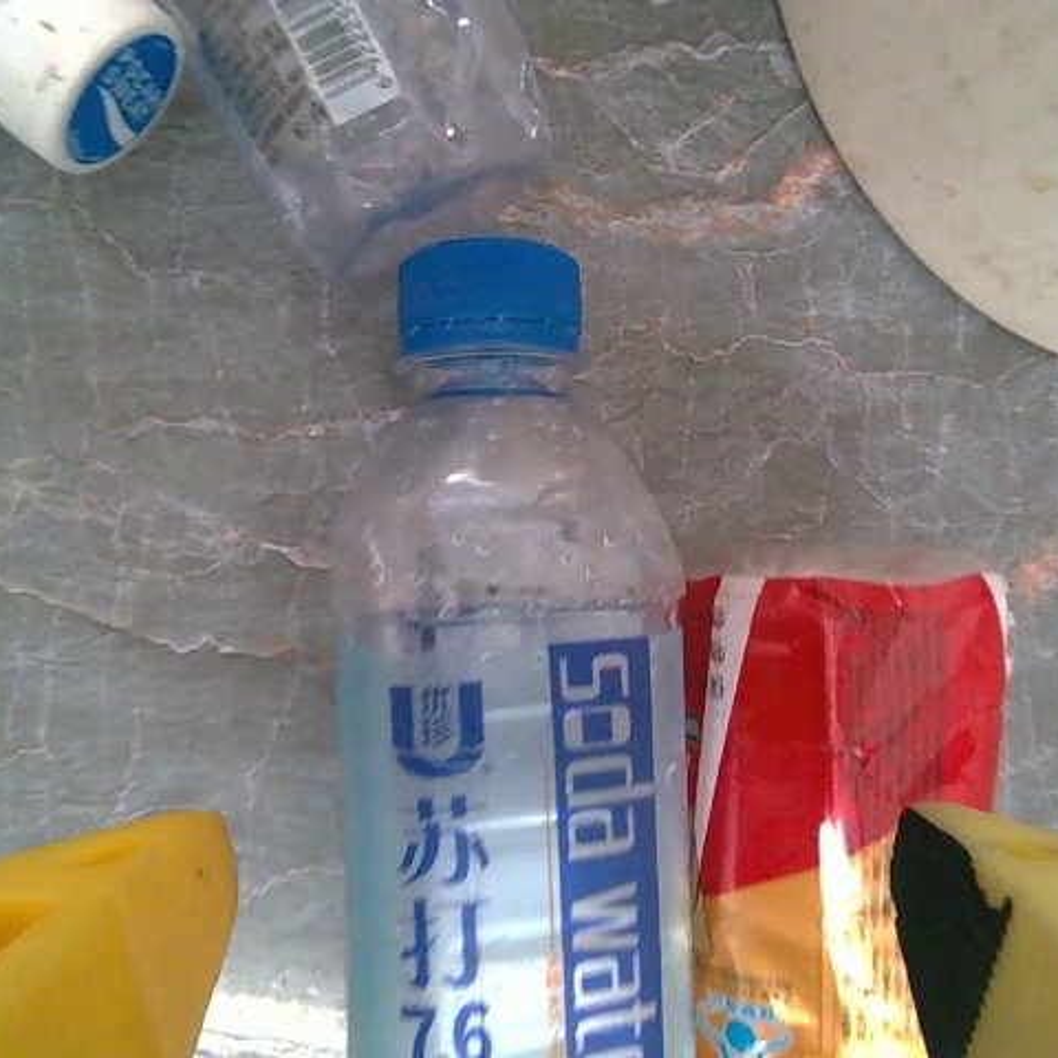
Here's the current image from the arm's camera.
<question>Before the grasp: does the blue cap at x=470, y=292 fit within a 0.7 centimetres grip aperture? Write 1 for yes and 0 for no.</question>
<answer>0</answer>
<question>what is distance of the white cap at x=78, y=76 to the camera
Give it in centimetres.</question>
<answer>12.2 centimetres.</answer>
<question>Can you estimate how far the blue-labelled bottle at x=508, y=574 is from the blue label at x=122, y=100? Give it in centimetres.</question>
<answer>9.5 centimetres.</answer>
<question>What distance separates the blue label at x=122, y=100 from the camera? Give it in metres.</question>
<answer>0.134 metres.</answer>
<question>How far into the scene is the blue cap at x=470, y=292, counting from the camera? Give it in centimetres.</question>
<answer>13.9 centimetres.</answer>
